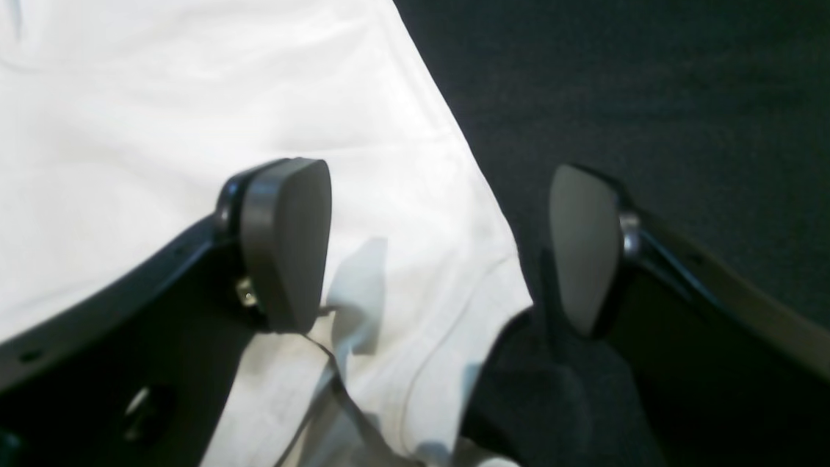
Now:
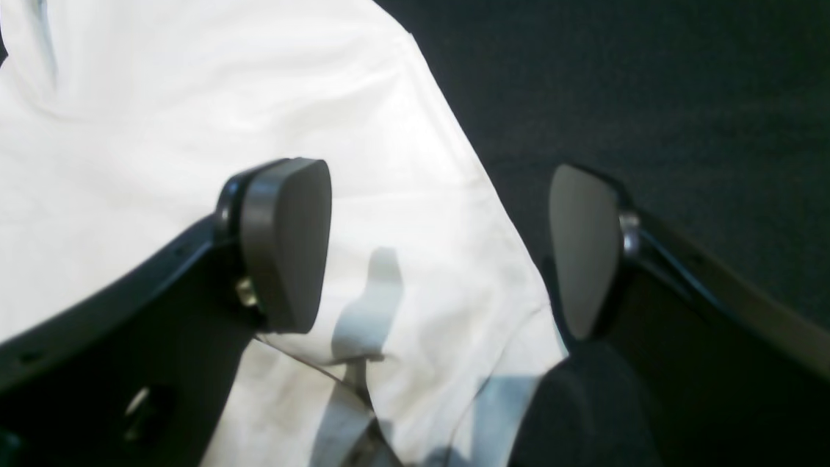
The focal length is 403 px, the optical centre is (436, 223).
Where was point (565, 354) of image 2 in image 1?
[530, 302]
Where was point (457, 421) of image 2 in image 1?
[417, 371]
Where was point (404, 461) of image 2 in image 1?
[364, 411]
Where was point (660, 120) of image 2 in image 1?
[637, 73]
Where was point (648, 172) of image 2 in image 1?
[623, 125]
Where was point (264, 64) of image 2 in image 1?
[232, 14]
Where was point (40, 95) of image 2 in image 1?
[3, 46]
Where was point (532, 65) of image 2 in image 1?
[508, 16]
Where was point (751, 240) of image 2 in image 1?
[725, 194]
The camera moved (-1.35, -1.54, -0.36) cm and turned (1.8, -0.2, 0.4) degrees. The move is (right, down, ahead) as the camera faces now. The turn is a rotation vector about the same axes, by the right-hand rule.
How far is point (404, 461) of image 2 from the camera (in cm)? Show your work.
In image 1: (364, 411)
Lens distortion: small
With the camera's turn undone = (364, 411) rotated by (-1.8, 0.2, -0.4) degrees = (366, 427)
Disparity in x = 366 - 404 = -38 px
Pixels from centre = 366 - 436 = -70 px
Depth = (focal length · move right - pixels from centre · move ahead) / disparity = (403 · (-1.35) - (-70) · (-0.36)) / (-38) = (-544.05 - 25.2) / (-38) = -569.25 / (-38) = 15.0 cm
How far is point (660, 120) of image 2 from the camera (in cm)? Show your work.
In image 1: (637, 73)
Lens distortion: small
With the camera's turn undone = (637, 73) rotated by (-1.8, 0.2, -0.4) degrees = (636, 86)
Disparity in y = 86 - 120 = -34 px
Pixels from centre = 86 - 223 = -137 px
Depth = (focal length · move down - pixels from centre · move ahead) / disparity = (403 · (-1.54) - (-137) · (-0.36)) / (-34) = (-620.62 - 49.32) / (-34) = -669.94 / (-34) = 19.7 cm
